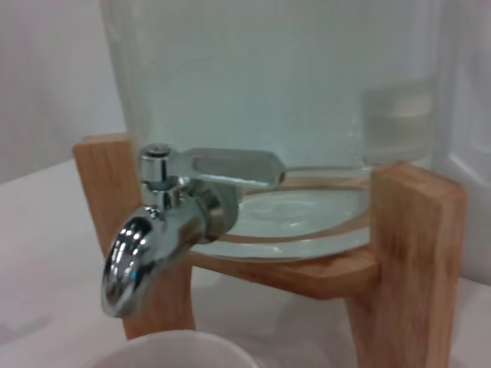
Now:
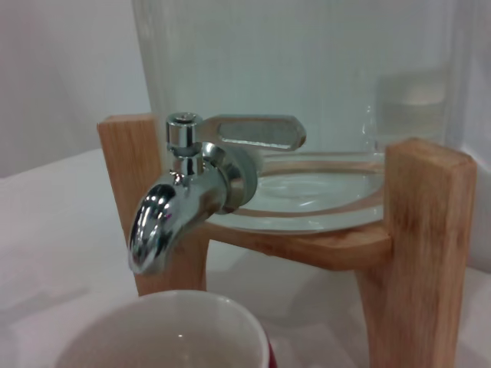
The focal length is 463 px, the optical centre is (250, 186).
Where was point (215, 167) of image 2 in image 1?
[193, 197]
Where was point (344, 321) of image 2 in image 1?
[334, 337]
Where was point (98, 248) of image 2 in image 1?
[81, 263]
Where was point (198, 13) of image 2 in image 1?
[170, 36]
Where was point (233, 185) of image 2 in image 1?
[213, 214]
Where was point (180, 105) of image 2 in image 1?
[156, 129]
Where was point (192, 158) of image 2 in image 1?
[167, 191]
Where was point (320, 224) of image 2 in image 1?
[305, 250]
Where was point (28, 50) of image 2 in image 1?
[6, 56]
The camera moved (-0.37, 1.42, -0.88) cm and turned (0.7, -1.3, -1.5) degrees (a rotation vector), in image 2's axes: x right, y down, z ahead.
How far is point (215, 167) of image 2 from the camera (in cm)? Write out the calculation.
Match in image 1: (193, 197)
Lens distortion: small
Corrected for the turn = (193, 197) rotated by (-0.7, 1.3, 1.5) degrees = (203, 201)
Parallax in y = 201 - 167 = 34 px
Pixels from centre = 201 - 186 = 15 px
Depth = (focal length × move down - pixels from centre × move ahead) / parallax = (463 × 1.42 - 15 × (-0.88)) / 34 = (657.46 - (-13.2)) / 34 = 670.66 / 34 = 19.7 cm
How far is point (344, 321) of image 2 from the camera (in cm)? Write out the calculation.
Match in image 1: (334, 337)
Lens distortion: small
Corrected for the turn = (334, 337) rotated by (-0.7, 1.3, 1.5) degrees = (341, 346)
Parallax in y = 346 - 321 = 25 px
Pixels from centre = 346 - 186 = 160 px
Depth = (focal length × move down - pixels from centre × move ahead) / parallax = (463 × 1.42 - 160 × (-0.88)) / 25 = (657.46 - (-140.8)) / 25 = 798.26 / 25 = 31.9 cm
